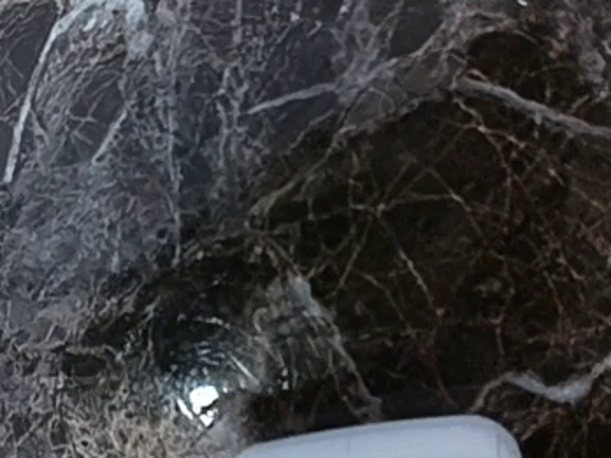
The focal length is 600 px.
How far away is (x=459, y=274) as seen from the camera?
0.330ft

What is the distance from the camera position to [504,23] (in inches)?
3.83

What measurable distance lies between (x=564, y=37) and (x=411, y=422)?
0.070m

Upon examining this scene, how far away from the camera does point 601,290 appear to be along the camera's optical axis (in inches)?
3.64

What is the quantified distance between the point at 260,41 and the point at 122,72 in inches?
1.31

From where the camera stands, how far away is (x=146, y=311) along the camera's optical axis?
0.122 m

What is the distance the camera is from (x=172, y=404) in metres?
0.120

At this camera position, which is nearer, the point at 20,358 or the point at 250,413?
the point at 250,413

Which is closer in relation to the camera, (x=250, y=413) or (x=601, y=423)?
(x=601, y=423)

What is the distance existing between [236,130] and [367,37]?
0.101 feet

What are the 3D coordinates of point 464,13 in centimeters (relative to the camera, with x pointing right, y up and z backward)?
(2.8, 3.8, -10.0)

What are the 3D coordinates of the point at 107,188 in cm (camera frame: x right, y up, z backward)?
(-4.3, 0.9, -12.5)

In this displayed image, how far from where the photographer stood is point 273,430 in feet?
0.370

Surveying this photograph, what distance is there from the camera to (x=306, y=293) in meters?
0.110

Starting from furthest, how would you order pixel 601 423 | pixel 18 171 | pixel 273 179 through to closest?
pixel 18 171 > pixel 273 179 > pixel 601 423

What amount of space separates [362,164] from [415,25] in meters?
0.027

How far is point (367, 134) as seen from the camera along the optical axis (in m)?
0.106

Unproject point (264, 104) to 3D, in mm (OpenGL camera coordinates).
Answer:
(-8, 24, -113)

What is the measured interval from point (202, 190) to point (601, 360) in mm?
81

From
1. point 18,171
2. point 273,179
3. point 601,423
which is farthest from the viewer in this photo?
point 18,171

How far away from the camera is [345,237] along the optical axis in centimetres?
10.8

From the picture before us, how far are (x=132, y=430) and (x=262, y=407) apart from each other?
3.3cm

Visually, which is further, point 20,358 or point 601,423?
point 20,358
